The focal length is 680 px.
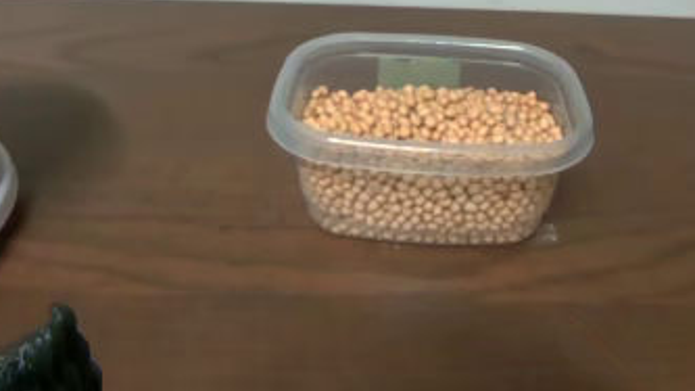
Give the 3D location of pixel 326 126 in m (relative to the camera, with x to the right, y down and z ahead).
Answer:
(-0.010, -0.035, 0.342)

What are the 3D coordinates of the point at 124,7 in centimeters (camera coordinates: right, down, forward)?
(-19.2, -16.3, 59.4)

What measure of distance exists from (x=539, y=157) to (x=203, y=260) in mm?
172

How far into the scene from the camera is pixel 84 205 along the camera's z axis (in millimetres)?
383

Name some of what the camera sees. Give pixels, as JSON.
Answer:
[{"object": "clear plastic tub", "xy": [435, 203]}]

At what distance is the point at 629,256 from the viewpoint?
0.345 metres

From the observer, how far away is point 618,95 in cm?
47.5

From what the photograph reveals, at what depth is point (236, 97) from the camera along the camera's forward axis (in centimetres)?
47.3

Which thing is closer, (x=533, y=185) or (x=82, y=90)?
(x=533, y=185)

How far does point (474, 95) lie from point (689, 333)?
0.165 m

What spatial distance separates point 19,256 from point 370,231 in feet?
0.570

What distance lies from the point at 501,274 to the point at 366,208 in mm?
75

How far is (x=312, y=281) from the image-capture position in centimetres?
33.8

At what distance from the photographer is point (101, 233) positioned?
366 mm

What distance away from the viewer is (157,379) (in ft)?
0.972

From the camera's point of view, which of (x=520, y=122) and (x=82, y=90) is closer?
(x=520, y=122)

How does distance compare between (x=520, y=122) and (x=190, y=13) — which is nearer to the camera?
(x=520, y=122)

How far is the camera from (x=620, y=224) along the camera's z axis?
365 millimetres
